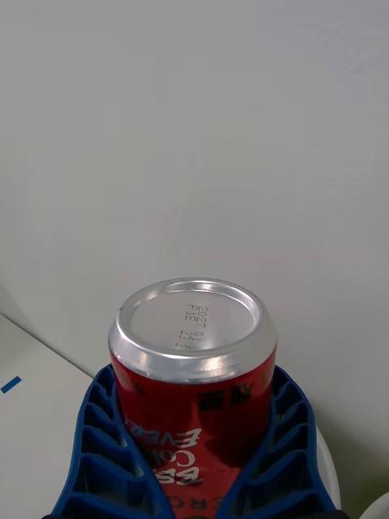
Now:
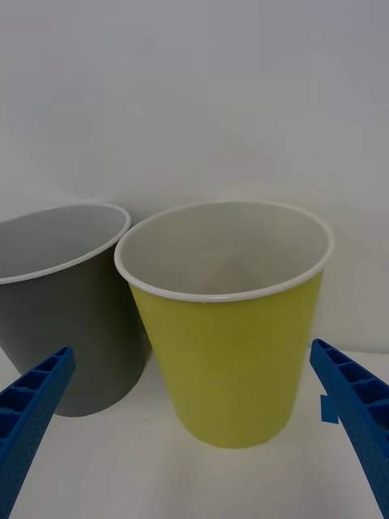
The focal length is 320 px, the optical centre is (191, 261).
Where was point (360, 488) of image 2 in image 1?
out of view
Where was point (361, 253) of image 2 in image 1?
out of view
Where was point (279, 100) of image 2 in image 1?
out of view
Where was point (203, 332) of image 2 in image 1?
out of view
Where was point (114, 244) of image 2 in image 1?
out of view
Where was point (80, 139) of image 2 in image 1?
[271, 306]
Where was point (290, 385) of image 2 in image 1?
out of view
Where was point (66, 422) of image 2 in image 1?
out of view
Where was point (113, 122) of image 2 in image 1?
[335, 310]
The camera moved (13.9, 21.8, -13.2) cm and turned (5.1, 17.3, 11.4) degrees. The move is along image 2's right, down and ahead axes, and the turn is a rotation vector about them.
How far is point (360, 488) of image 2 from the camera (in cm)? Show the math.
In image 1: out of view, so can't triangulate
Depth ≈ 31.0 cm
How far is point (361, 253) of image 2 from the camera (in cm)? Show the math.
In image 1: out of view, so can't triangulate
Depth ≈ 39.2 cm
